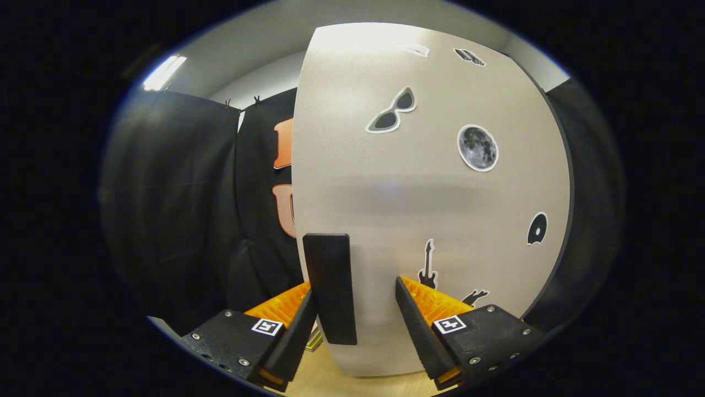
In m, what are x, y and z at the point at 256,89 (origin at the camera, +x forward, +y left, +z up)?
(0.935, 0.782, 1.034)

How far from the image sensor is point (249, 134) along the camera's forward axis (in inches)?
36.41

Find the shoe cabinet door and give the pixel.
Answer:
[418,192]

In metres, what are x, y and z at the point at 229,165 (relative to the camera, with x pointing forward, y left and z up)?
(0.901, 0.801, 0.288)

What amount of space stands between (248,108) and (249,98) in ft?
0.455

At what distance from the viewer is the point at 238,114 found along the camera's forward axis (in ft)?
3.023

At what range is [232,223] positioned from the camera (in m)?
0.901

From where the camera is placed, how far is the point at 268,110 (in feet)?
2.946

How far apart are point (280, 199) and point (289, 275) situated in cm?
51.2

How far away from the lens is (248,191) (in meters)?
0.940

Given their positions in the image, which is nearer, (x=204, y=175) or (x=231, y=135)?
(x=204, y=175)

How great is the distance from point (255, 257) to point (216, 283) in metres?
0.348

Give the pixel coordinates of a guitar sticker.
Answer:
[427, 264]

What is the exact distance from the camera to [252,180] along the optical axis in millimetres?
933

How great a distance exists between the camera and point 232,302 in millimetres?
777

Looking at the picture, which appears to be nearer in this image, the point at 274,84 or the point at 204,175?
the point at 204,175

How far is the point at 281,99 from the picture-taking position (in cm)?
87.7

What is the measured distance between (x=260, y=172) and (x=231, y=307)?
3.368ft
